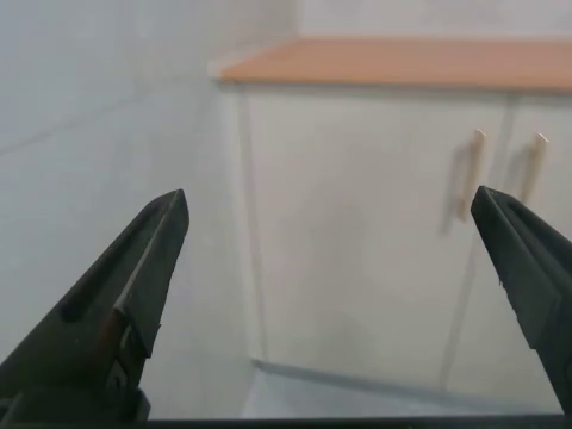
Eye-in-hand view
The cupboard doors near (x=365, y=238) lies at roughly 27 in from the camera.
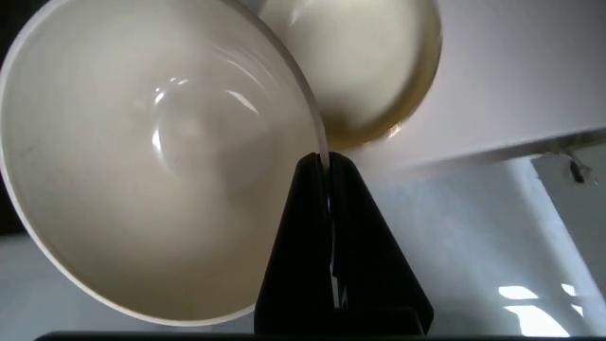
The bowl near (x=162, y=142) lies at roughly 8 in from the camera.
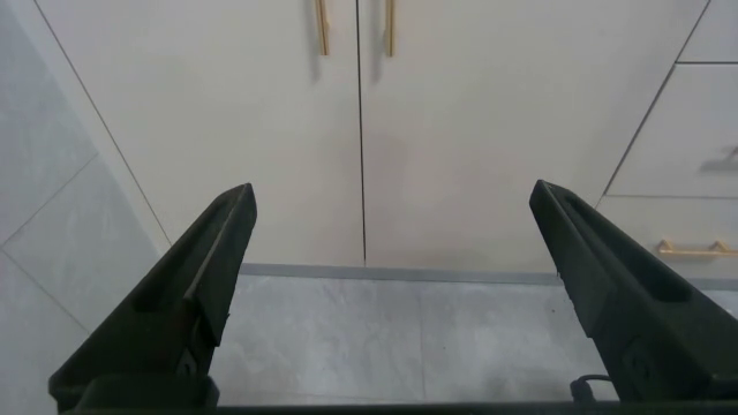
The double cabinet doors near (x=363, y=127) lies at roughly 22 in from the camera.
